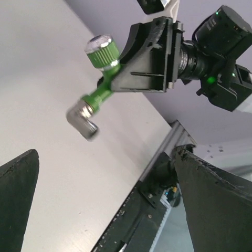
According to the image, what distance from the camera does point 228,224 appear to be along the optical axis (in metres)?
0.09

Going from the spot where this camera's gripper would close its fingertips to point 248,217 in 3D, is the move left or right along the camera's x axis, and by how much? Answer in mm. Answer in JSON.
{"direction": "right", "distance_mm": 51}

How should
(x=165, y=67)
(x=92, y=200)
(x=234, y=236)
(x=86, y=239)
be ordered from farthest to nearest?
(x=92, y=200), (x=86, y=239), (x=165, y=67), (x=234, y=236)

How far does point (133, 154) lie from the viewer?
26.68 inches

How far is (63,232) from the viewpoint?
44.2 centimetres

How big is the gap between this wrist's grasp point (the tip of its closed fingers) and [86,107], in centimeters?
13.2

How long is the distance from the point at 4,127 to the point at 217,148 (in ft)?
1.63

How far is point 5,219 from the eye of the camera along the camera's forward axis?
96 millimetres

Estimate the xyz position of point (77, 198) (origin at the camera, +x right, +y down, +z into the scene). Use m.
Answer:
(-0.110, 0.161, 0.496)

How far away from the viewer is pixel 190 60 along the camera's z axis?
0.35 meters

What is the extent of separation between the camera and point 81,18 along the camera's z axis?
895 mm

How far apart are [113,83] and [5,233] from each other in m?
0.22

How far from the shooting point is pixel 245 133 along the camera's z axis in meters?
0.84

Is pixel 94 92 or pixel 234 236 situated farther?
pixel 94 92

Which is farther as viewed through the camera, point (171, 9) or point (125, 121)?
point (125, 121)

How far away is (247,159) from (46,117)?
483 mm

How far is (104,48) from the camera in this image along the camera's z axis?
0.27 metres

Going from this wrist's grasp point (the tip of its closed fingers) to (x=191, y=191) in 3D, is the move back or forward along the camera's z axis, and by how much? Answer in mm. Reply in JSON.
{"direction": "back", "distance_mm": 28}

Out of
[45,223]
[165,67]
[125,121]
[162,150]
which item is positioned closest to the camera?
[165,67]

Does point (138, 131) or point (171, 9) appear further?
point (138, 131)

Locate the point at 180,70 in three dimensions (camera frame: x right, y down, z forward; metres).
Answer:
(0.081, -0.085, 0.349)

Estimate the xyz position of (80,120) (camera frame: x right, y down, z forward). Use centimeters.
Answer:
(-5.5, -0.7, 26.5)

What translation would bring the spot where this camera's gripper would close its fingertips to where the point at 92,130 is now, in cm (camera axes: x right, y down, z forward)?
(-2.8, -1.2, 11.9)

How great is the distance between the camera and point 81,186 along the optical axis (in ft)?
1.70

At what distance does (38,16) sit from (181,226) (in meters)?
0.78

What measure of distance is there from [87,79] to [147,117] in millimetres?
255

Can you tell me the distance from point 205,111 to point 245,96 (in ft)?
1.58
